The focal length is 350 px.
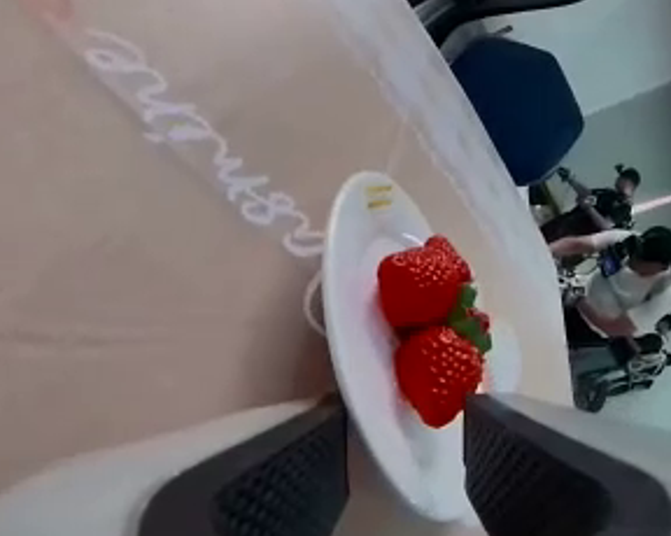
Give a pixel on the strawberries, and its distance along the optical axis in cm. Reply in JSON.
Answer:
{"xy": [427, 313], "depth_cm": 12.0}

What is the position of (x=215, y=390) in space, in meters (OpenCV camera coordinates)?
(-0.036, 0.036, 0.103)

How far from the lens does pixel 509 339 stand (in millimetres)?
277

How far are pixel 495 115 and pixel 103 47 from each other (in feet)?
3.189

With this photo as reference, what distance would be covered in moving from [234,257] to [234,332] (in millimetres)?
25

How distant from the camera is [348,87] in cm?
19.8

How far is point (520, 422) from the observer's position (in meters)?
0.074

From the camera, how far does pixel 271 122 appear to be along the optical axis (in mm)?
146

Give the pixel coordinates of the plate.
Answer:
(366,301)

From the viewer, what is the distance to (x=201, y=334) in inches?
4.14

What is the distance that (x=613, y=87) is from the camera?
2602mm

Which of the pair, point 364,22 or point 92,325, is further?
point 364,22

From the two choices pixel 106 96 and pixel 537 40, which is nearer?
pixel 106 96

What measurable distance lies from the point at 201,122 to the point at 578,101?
414.3 cm

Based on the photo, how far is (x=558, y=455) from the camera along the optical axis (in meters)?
0.058

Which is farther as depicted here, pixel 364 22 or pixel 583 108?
pixel 583 108

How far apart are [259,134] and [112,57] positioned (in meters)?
0.062

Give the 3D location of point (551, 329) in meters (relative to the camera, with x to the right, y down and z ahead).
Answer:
(0.272, 0.086, 0.396)

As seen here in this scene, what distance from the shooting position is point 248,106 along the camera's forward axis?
0.138 metres
